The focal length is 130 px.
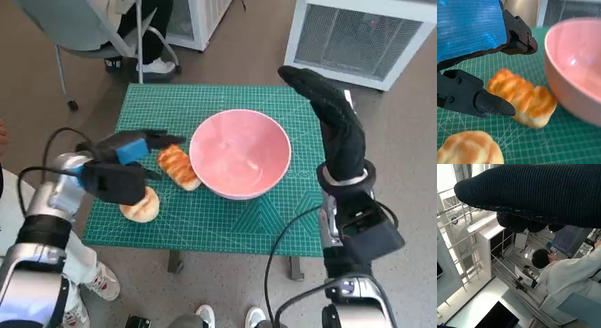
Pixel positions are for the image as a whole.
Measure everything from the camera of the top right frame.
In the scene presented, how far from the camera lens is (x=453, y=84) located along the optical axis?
7.9 centimetres

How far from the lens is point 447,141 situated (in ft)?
0.47

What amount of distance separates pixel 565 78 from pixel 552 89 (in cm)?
5.2

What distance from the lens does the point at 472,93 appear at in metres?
0.09

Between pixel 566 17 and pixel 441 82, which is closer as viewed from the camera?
pixel 441 82

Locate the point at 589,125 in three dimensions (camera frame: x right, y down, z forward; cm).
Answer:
(10.9, 6.8, 21.5)

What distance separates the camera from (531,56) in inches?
12.50

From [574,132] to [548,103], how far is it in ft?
0.20

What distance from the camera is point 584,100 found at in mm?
141

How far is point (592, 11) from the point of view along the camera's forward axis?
4.099 feet

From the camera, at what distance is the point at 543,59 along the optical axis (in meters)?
0.31

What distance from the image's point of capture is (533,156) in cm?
17.8

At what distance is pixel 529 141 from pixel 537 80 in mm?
121

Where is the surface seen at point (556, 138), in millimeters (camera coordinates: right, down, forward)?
(53, 82, 196)

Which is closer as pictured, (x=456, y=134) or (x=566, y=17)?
(x=456, y=134)

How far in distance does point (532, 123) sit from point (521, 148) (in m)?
0.04
